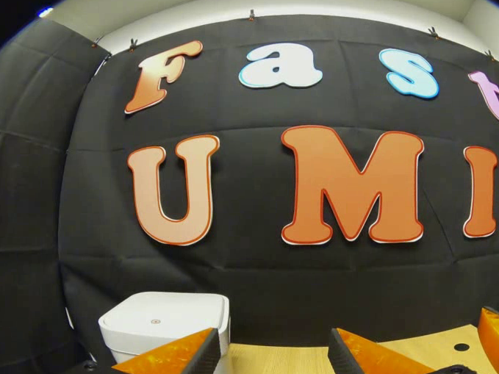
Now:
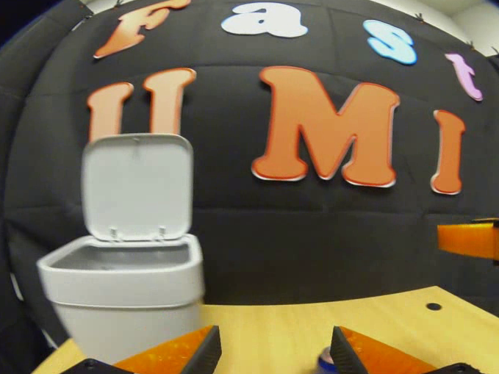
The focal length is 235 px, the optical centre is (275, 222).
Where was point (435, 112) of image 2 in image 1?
[464, 150]
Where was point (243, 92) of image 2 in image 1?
[267, 156]
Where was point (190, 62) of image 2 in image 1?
[215, 125]
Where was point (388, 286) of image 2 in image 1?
[418, 332]
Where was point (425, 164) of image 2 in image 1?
[455, 209]
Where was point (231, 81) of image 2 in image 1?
[256, 146]
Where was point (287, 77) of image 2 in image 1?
[308, 138]
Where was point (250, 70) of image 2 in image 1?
[271, 132]
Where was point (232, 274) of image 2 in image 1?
[267, 324]
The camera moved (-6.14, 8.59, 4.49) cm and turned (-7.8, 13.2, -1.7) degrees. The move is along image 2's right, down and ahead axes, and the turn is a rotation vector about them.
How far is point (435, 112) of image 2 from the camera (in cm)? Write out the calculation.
Match in image 1: (464, 150)
Lens distortion: too large to triangulate
Depth by eye ~ 53.0 cm
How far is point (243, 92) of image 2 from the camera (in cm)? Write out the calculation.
Match in image 1: (267, 156)
Lens distortion: too large to triangulate
Depth by eye ~ 47.1 cm
